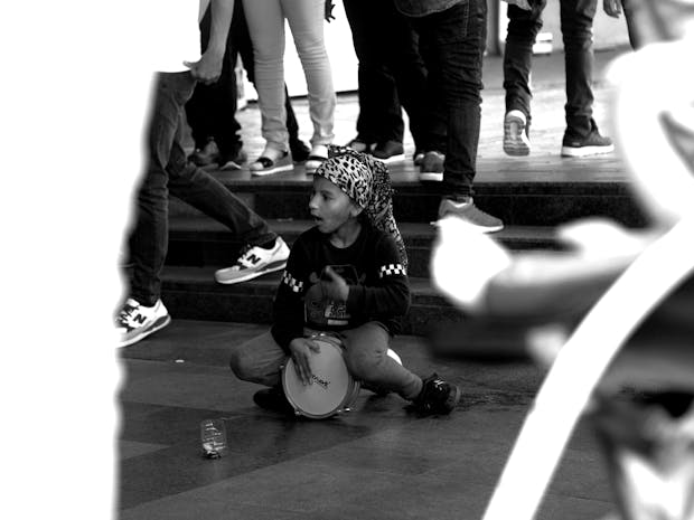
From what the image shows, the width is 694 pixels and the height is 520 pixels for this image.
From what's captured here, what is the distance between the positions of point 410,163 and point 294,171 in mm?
644

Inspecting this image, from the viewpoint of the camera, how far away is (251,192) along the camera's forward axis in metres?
14.3

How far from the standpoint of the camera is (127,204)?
2.69 meters

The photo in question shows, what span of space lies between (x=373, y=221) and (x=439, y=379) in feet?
2.50

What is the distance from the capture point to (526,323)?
8.90ft

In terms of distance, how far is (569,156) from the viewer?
13.9 meters

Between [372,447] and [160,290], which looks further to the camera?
[160,290]

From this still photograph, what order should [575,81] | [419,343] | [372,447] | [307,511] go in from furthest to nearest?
[575,81] → [419,343] → [372,447] → [307,511]

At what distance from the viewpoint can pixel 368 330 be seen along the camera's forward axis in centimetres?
932

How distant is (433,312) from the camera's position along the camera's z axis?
11229mm

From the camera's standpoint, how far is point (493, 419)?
867cm

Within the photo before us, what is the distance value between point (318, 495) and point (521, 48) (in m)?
6.90

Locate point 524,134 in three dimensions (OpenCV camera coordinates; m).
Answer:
(0.88, -0.62, 14.14)

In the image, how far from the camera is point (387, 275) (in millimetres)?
9220

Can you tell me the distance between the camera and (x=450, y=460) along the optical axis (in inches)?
307

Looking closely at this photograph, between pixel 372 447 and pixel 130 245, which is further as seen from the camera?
pixel 130 245

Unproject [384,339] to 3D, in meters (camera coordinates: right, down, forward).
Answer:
(0.12, 0.26, 9.29)

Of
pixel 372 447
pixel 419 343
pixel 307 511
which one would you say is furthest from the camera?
pixel 419 343

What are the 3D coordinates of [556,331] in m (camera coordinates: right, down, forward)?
(0.20, 0.07, 2.74)

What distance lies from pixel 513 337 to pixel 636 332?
0.49ft

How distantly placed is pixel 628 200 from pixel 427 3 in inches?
45.1

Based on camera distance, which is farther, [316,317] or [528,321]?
[316,317]

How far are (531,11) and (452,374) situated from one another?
12.1 ft
